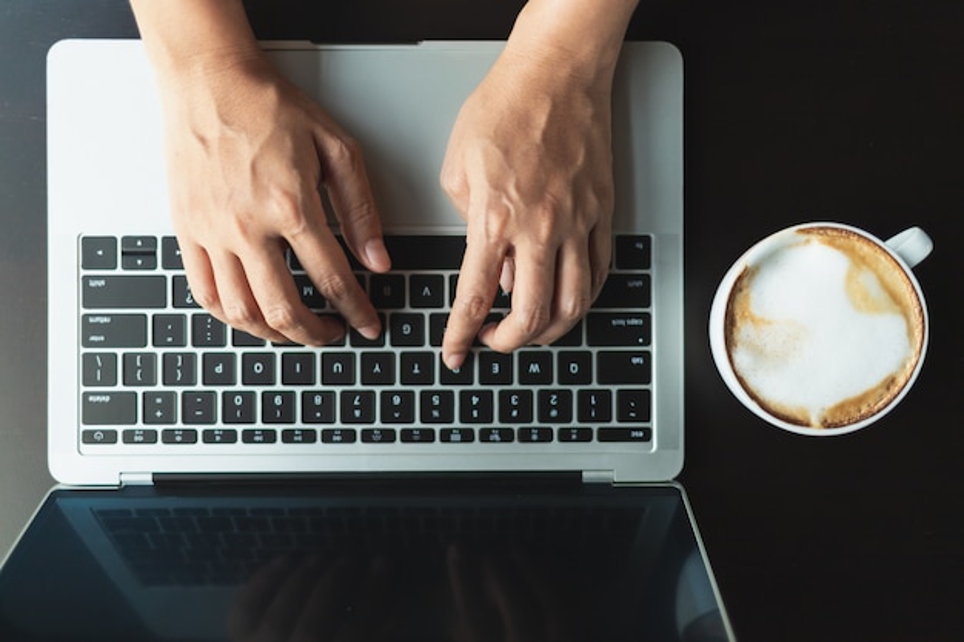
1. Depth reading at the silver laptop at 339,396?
About 0.605 m from the camera.
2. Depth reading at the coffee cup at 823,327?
About 0.593 m from the camera.
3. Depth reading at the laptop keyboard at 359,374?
About 0.605 m from the camera.
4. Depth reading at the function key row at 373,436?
About 0.605 m from the camera.
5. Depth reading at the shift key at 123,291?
About 0.601 m from the camera.
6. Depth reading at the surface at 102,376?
About 0.604 m from the camera.
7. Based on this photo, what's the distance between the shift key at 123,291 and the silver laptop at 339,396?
0.114 m
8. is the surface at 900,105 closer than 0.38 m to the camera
no
